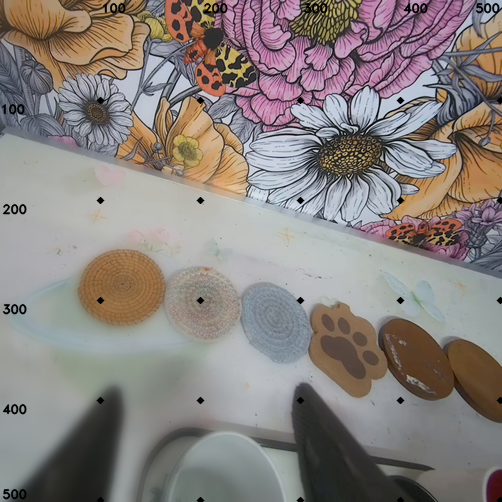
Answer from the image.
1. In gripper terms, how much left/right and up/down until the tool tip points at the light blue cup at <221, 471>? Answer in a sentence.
In its own frame, the gripper should go toward the light blue cup at <221, 471> by 0.5 inches to the right and 7.8 inches down.
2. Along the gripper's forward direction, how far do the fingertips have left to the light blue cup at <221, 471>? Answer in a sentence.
Depth-wise, along the approach, the light blue cup at <221, 471> lies in front of the fingers by 3.1 inches.
